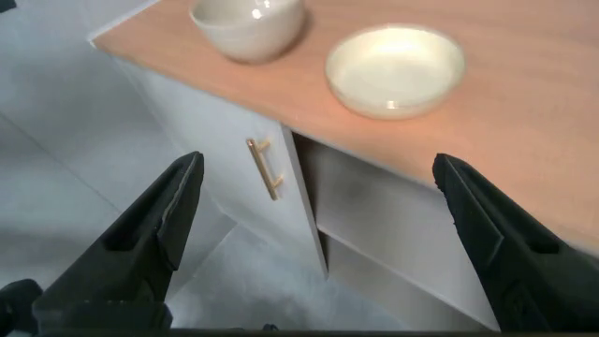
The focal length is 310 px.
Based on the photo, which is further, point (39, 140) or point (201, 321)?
point (201, 321)

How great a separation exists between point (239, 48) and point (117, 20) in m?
0.356

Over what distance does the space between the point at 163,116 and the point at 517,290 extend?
27.31 inches

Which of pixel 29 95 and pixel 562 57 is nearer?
pixel 562 57

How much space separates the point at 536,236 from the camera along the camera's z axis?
0.253ft

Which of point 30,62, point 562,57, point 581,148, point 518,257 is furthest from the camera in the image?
point 30,62

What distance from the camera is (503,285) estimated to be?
7.8 centimetres

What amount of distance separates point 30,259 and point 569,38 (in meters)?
0.997

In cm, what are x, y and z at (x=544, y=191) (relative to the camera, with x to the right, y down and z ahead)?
(18.3, 1.8, 22.5)

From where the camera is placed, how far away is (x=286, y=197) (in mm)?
569

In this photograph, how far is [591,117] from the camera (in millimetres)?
267

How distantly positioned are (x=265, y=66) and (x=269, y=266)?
791 millimetres

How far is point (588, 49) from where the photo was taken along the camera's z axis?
1.098ft

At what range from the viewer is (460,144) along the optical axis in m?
0.264

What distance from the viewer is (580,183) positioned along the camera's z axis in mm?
225

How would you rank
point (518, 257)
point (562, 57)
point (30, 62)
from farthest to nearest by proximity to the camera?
point (30, 62) > point (562, 57) > point (518, 257)

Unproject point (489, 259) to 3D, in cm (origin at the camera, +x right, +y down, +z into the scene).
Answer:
(5.3, 2.6, 8.4)

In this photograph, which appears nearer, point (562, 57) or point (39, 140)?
point (562, 57)

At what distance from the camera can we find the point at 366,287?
801mm

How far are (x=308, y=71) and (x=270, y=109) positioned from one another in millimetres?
76

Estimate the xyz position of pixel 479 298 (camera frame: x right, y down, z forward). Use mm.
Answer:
(303, 218, 505)

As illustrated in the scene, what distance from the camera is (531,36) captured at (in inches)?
14.27

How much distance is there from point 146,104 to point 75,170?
0.200 metres
